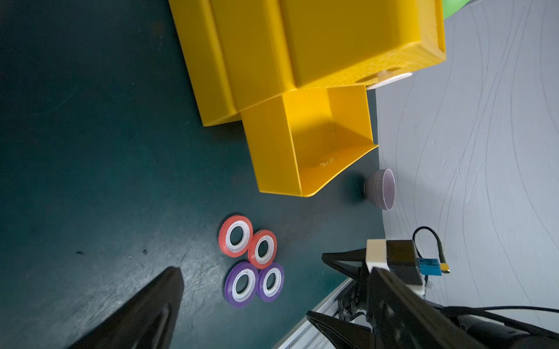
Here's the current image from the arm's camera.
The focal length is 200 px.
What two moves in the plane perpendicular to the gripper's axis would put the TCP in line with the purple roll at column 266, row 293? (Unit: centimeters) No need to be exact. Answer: 2 centimeters left, 21 centimeters down
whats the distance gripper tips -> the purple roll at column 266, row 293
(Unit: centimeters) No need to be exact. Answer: 24 centimeters
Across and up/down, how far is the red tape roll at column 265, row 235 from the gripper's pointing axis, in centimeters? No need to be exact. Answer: 2 centimeters left, 13 centimeters down
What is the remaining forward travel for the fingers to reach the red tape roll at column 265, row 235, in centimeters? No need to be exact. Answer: 16 centimeters
